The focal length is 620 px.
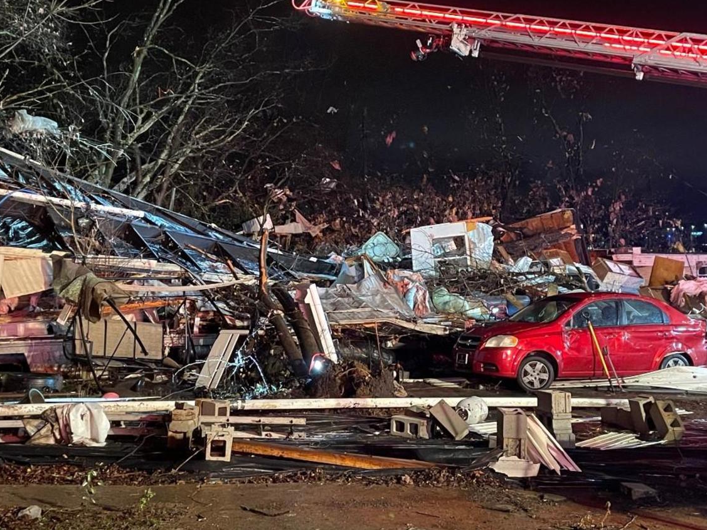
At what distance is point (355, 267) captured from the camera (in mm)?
15235

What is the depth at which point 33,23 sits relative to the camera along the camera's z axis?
12389 millimetres

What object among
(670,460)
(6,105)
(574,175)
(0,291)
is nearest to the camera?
(670,460)

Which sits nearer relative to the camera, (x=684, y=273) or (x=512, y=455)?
(x=512, y=455)

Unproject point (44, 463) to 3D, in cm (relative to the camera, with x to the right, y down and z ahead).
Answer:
(-304, 195, 613)

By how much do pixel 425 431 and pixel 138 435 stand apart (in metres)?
3.22

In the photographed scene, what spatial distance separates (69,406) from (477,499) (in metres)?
4.37

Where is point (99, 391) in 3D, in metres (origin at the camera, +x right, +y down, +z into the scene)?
(-3.89, 1.93, 9.55)

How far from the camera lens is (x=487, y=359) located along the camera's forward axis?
412 inches

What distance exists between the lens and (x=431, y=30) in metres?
15.9

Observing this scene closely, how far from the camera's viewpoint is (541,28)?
1346cm

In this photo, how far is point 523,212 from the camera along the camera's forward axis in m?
28.3

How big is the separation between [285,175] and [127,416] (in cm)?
1713

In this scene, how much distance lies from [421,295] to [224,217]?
10.9 m

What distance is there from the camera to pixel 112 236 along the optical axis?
1055cm

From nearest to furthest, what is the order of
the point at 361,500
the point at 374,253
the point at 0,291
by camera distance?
the point at 361,500, the point at 0,291, the point at 374,253

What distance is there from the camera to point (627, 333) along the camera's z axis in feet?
35.2

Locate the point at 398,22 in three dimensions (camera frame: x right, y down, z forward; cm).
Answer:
(117, -639, 1631)

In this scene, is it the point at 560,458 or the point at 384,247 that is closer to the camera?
the point at 560,458

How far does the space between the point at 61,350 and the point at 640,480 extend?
970cm

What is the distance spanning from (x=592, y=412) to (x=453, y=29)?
10252 millimetres

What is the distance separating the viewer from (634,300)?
1108 centimetres

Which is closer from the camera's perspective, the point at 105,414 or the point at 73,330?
the point at 105,414
